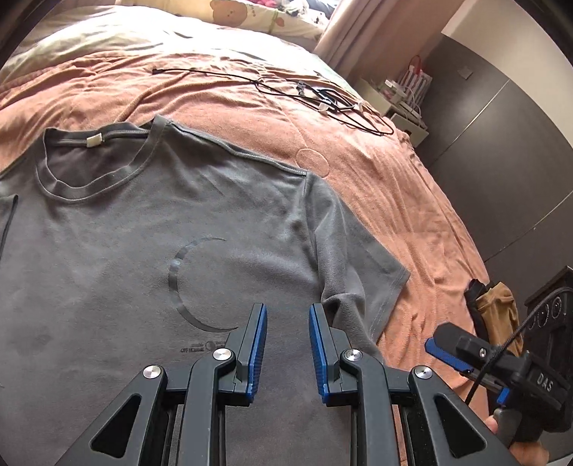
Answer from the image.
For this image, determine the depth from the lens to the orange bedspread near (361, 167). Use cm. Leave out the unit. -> 36.9
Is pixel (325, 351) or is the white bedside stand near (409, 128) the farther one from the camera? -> white bedside stand near (409, 128)
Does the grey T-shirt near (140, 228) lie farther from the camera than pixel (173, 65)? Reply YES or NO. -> NO
